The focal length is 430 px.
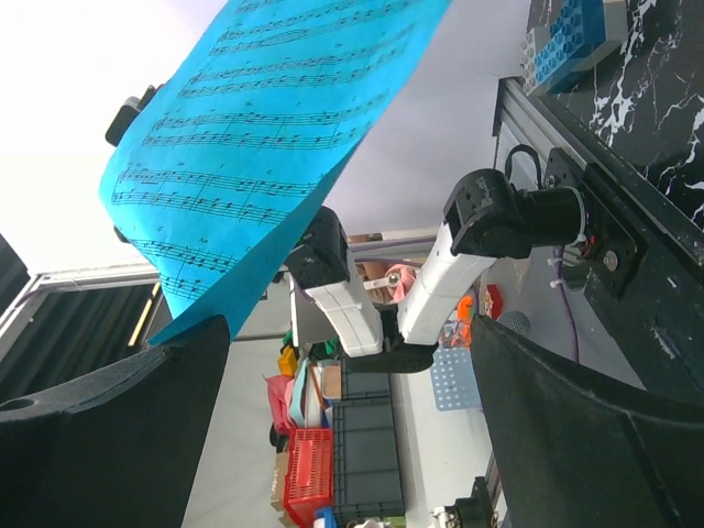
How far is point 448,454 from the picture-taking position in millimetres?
2249

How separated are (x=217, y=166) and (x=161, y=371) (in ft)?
0.462

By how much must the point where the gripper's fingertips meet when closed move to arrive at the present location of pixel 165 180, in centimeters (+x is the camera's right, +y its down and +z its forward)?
(-9.9, -6.7, 8.1)

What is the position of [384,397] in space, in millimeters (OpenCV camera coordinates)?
(183, 742, 2474)

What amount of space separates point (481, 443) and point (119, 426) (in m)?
2.477

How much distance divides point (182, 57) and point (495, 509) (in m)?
1.022

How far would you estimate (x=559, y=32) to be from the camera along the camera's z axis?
404 mm

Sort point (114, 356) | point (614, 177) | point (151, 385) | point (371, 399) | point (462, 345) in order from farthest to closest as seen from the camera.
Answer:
point (114, 356) → point (371, 399) → point (462, 345) → point (614, 177) → point (151, 385)

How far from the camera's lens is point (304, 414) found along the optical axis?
8.336ft

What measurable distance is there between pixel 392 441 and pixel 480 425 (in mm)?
495

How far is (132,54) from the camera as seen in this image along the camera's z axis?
0.613 metres

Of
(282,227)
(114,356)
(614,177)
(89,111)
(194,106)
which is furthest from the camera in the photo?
(114,356)

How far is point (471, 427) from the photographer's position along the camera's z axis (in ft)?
7.671

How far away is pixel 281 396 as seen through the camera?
274.7cm

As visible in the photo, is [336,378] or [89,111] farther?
[336,378]

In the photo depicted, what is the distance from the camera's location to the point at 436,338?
0.599 meters

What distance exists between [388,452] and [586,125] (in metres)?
2.096

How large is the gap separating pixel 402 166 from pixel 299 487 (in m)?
1.974

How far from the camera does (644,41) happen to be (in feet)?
1.144

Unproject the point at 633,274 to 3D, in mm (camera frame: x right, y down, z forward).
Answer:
(257, 6, 391)

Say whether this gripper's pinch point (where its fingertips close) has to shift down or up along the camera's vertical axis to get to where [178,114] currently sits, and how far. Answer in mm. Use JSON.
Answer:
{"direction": "up", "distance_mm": 110}

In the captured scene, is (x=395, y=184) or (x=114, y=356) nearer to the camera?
(x=395, y=184)

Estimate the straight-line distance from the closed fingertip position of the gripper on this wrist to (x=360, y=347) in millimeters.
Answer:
453

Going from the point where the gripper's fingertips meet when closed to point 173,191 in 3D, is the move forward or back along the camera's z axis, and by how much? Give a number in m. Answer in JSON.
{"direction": "forward", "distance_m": 0.074}

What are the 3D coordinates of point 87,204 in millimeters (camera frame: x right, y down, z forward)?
(-488, -118, 786)

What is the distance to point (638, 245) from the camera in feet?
1.229

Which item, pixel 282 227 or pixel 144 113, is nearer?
pixel 282 227
